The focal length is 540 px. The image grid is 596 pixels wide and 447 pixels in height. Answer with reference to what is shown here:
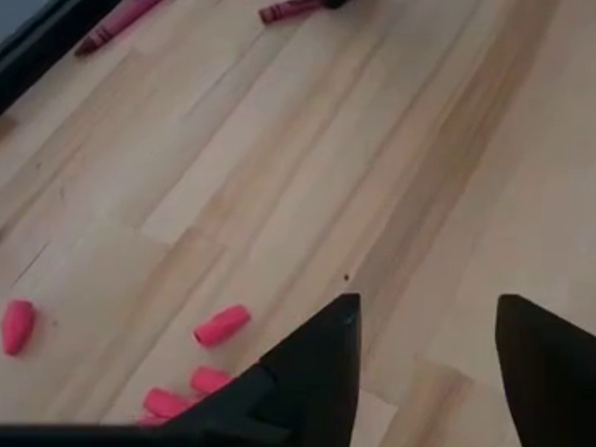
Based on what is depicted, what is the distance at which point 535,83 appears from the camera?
0.959 feet

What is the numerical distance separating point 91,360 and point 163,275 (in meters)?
0.049

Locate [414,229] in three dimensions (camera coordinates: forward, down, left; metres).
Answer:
(0.263, 0.003, -0.059)

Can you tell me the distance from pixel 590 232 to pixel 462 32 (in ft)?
0.503

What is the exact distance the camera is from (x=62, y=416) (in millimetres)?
256

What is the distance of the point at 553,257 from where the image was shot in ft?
0.787

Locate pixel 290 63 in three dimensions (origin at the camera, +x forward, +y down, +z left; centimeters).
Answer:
(33.7, -9.8, 0.3)

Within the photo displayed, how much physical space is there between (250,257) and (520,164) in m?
0.148

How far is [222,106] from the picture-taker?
330mm

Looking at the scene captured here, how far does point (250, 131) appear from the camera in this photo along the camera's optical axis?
316 millimetres

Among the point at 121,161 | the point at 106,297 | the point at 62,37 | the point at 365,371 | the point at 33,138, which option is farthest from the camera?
the point at 62,37

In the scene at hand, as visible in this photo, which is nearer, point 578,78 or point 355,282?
point 355,282

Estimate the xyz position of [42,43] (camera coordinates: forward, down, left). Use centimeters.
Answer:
(36.6, -11.2, 15.7)

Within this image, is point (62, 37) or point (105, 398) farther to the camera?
point (62, 37)

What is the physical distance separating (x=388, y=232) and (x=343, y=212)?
26 millimetres

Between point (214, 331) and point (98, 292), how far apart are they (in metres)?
0.070

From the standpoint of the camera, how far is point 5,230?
1.033ft

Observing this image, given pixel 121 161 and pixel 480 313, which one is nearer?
pixel 480 313

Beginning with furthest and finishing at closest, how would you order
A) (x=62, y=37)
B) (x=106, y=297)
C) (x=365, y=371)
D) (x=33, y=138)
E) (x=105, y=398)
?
1. (x=62, y=37)
2. (x=33, y=138)
3. (x=106, y=297)
4. (x=105, y=398)
5. (x=365, y=371)

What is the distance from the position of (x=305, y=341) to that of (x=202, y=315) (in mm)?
190

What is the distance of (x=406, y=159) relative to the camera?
0.285m

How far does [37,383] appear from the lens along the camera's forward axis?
0.874 feet

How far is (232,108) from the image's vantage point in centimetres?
32.8
